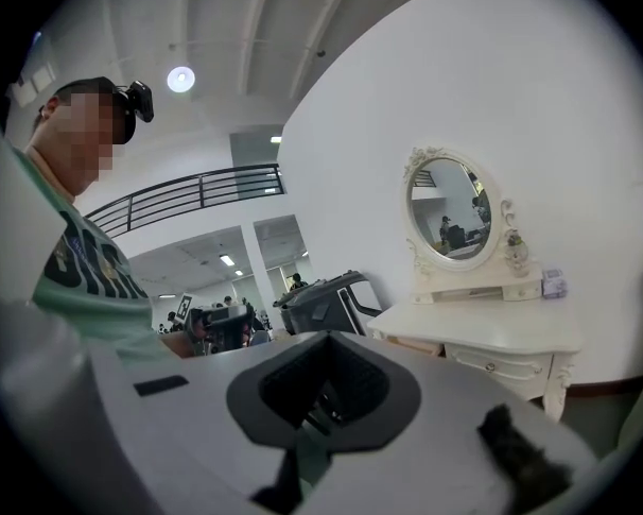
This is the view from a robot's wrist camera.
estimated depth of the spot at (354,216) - 55.9 inches.
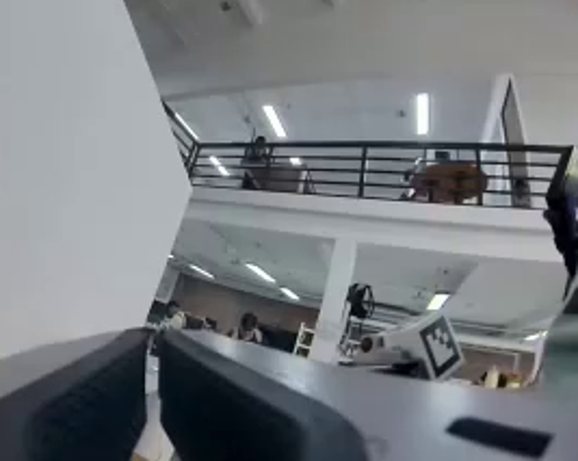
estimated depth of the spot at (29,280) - 46.8 inches.
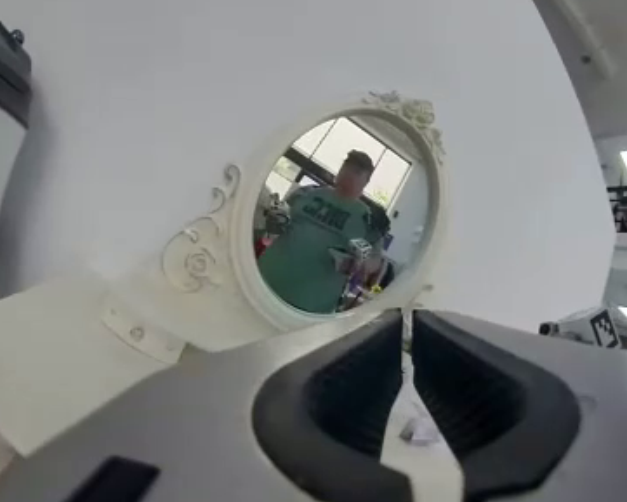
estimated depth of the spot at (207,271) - 25.1 inches.
